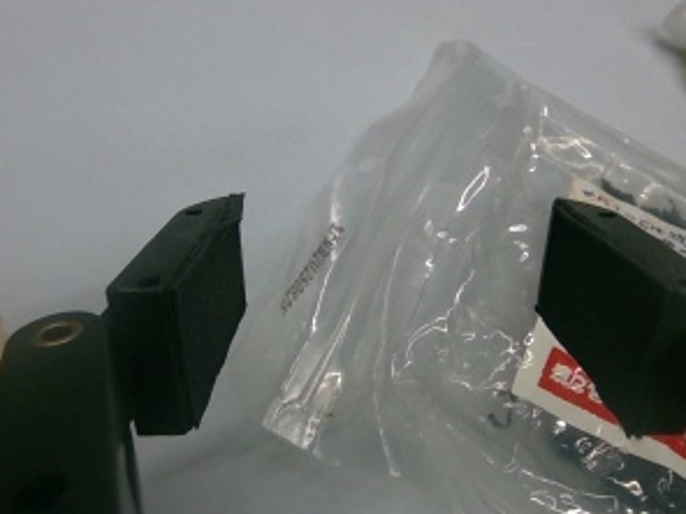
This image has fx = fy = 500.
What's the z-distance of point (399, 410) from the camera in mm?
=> roughly 144mm
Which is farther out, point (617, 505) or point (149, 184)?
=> point (149, 184)
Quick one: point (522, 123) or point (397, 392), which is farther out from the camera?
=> point (522, 123)
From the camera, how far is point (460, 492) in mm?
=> roughly 137mm
